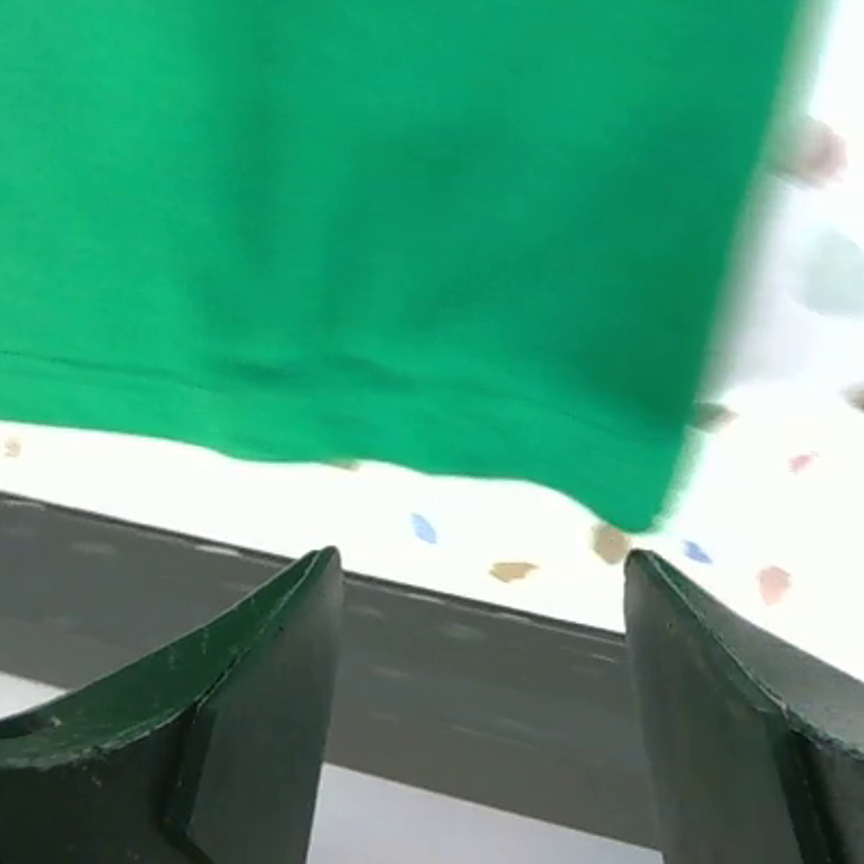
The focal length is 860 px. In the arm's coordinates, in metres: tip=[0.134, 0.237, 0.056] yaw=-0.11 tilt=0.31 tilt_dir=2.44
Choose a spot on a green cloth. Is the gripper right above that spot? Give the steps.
Green cloth: at (282, 195)
Going straight down, the gripper lands at: (540, 412)
Error right in the image ≈ -0.053 m
Error up in the image ≈ 0.043 m
Image right, in the arm's axes = (cos(yaw), sin(yaw)) = (cos(-0.11), sin(-0.11)) = (0.994, -0.110)
Image up, in the arm's axes = (-sin(yaw), cos(yaw)) = (0.110, 0.994)
Move = error right * image right + error up * image up = -0.053 * (0.994, -0.110) + 0.043 * (0.110, 0.994) = (-0.048, 0.049) m
New position = tip + move = (0.134, 0.237) + (-0.048, 0.049) = (0.086, 0.286) m
Length of the move = sqrt((-0.048)^2 + 0.049^2) = 0.069 m
Lined up (within 0.02 m)? 0.069 >= 0.02, so no
